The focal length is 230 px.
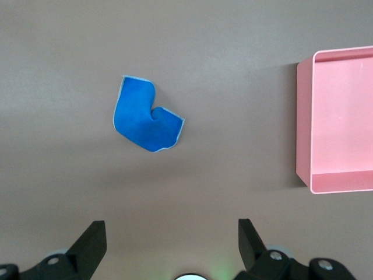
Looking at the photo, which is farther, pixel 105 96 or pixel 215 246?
pixel 215 246

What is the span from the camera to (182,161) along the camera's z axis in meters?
0.628

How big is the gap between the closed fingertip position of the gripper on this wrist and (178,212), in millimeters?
517

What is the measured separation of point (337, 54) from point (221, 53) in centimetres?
25.8

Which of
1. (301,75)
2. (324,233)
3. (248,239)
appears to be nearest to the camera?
(248,239)

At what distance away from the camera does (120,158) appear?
24.99 inches

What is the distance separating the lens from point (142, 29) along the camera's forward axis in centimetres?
56.4

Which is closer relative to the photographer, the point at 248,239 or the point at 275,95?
the point at 248,239

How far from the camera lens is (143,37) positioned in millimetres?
568

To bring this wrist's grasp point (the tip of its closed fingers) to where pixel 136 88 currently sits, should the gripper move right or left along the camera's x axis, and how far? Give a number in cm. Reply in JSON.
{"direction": "left", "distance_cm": 12.3}

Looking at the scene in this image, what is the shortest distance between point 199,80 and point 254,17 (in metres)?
0.200

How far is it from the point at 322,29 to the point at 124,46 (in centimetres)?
49.4

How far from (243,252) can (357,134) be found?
2.028 feet

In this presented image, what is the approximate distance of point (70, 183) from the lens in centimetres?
65.6

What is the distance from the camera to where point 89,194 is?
660mm

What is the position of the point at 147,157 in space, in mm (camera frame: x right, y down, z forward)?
(-112, 45, 630)

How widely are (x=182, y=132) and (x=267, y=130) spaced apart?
0.741ft

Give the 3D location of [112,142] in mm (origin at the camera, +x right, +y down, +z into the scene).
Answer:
(-209, 5, 627)

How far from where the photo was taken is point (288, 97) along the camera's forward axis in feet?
1.906

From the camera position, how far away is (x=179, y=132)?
24.01 inches

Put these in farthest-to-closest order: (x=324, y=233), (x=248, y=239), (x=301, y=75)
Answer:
(x=324, y=233), (x=301, y=75), (x=248, y=239)

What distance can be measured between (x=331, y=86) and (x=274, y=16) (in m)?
0.226

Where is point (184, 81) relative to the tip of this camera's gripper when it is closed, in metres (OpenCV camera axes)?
(0.002, -0.214, 0.422)

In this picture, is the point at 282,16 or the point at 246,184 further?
the point at 246,184

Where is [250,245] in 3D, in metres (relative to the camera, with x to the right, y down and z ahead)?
(0.033, 0.055, 0.118)

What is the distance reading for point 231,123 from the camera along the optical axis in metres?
0.601

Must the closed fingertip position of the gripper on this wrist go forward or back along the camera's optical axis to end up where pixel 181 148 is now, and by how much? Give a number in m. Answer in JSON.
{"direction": "forward", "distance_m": 0.458}
